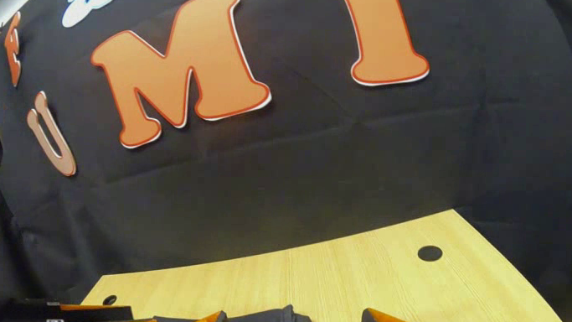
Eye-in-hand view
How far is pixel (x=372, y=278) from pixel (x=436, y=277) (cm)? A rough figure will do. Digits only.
13
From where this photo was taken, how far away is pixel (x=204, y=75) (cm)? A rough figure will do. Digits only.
48
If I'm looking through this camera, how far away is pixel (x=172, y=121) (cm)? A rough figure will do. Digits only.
52
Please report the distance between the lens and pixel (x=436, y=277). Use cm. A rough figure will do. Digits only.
41
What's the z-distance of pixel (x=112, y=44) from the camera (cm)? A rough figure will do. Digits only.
44
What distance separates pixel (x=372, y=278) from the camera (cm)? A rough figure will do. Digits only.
47
